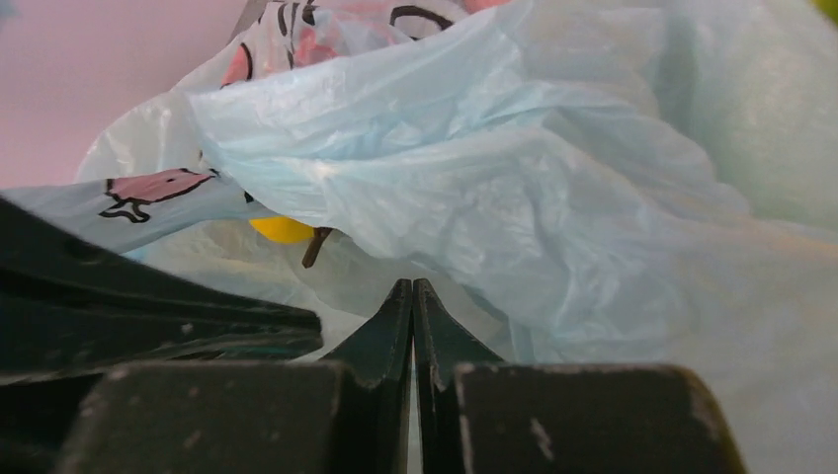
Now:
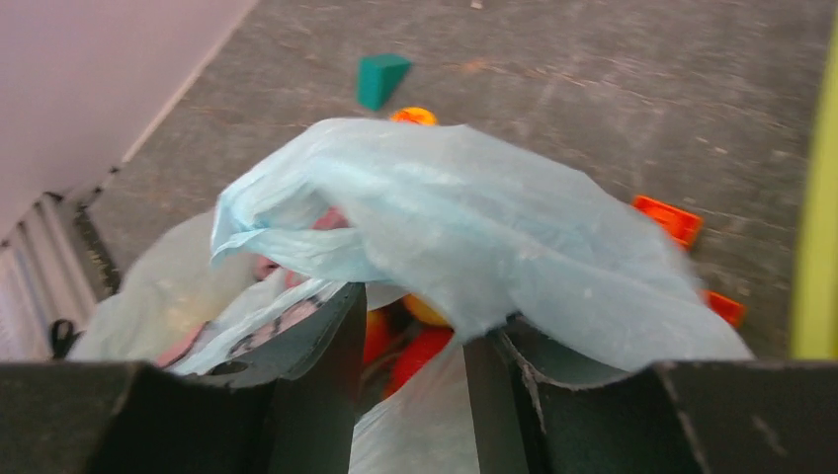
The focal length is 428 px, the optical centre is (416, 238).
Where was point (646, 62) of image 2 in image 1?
out of view
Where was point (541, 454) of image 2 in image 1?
on the gripper
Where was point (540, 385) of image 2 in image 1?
on the gripper
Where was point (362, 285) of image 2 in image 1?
on the gripper
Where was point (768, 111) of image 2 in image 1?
out of view
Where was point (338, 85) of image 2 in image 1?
out of view
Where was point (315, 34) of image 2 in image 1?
out of view
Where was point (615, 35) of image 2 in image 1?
out of view
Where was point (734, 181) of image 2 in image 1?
out of view
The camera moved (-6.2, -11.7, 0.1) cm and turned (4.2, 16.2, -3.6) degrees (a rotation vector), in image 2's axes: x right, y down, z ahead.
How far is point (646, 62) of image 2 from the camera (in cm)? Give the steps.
In image 1: out of view, so can't triangulate
Depth ≈ 26.3 cm
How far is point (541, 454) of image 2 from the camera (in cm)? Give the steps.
In image 1: it moves with the camera, so can't triangulate
Depth ≈ 6.2 cm
